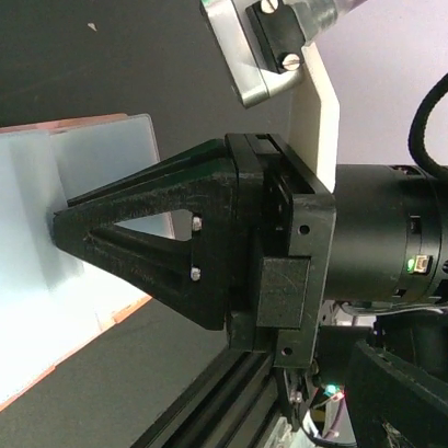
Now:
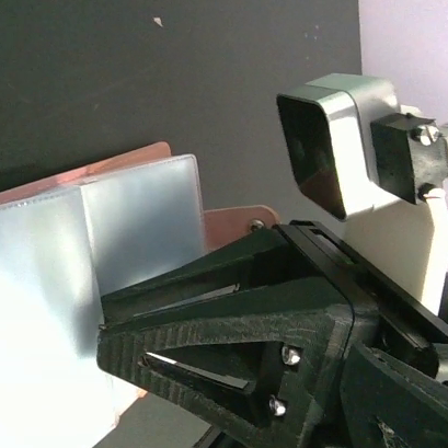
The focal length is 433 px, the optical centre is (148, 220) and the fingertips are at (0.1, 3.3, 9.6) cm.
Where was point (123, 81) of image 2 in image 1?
[62, 76]
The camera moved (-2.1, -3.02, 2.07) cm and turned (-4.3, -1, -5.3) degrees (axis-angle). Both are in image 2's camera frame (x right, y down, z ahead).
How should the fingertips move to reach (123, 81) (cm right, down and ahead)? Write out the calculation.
Same point in image 1: (62, 76)
Lens distortion: small
With the camera's turn undone = (62, 76) rotated by (4.3, 1, 5.3) degrees = (83, 32)
Disparity in y = 32 - 81 = -49 px
Pixels from centre = 32 - 220 = -188 px
Depth = (focal length * move down - pixels from centre * move ahead) / disparity = (433 * (-3.02) - (-188) * 2.07) / (-49) = (-1307.66 - (-389.16)) / (-49) = -918.5 / (-49) = 18.7 cm
Right of the camera = (x - centre x) * depth / focal length = (123 - 148) * 18.7 / 433 = -1.1 cm
Down from the camera = (y - centre y) * depth / focal length = (81 - 220) * 18.7 / 433 = -6.0 cm
From the fingertips = (right, down, depth) - fingertips = (-1.1, -6.0, 18.7) - (0.1, 3.3, 9.6) = (-1.2, -9.3, 9.1) cm
Would closing now pinch that exact spot? no
